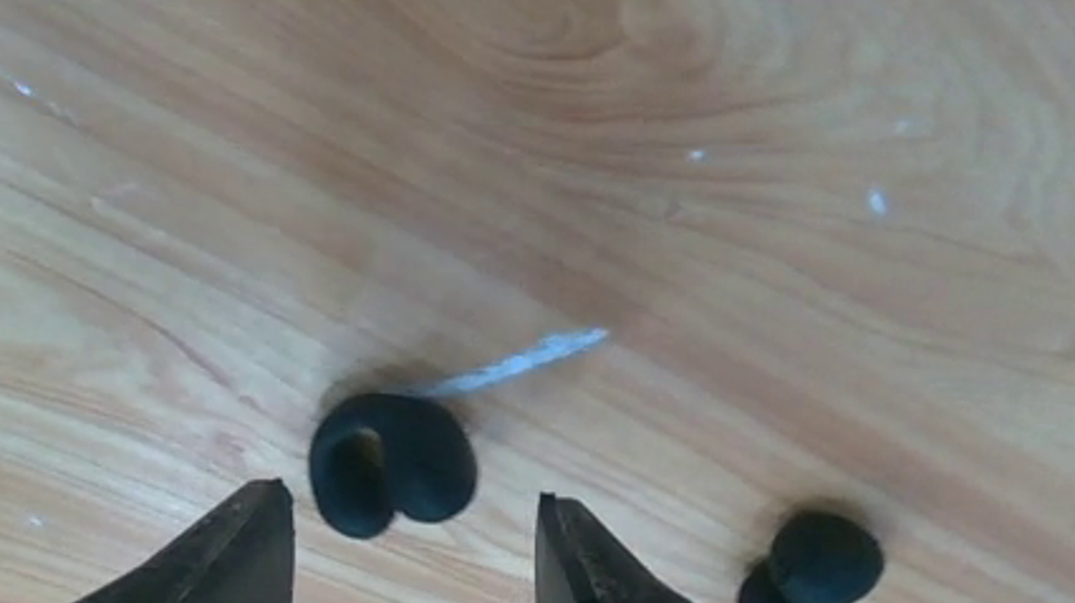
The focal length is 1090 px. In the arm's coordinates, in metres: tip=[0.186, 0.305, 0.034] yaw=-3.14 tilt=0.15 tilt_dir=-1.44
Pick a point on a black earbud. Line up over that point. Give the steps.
Black earbud: at (392, 462)
Going straight down, the gripper lands at: (412, 449)
Gap right in the picture ≈ -0.003 m
Gap up in the picture ≈ -0.002 m
Picture right, in the arm's axes = (cos(yaw), sin(yaw)) = (cos(-3.14), sin(-3.14)) = (-1.000, -0.002)
Picture up, in the arm's axes = (-sin(yaw), cos(yaw)) = (0.002, -1.000)
Move = gap right · picture right + gap up · picture up = -0.003 · (-1.000, -0.002) + (-0.002) · (0.002, -1.000) = (0.003, 0.002) m
New position = tip + move = (0.186, 0.305) + (0.003, 0.002) = (0.189, 0.307) m
Distance to move = √(0.003² + 0.002²) = 0.004 m
Lined up before moving (within 0.02 m)? 0.004 < 0.02, so yes
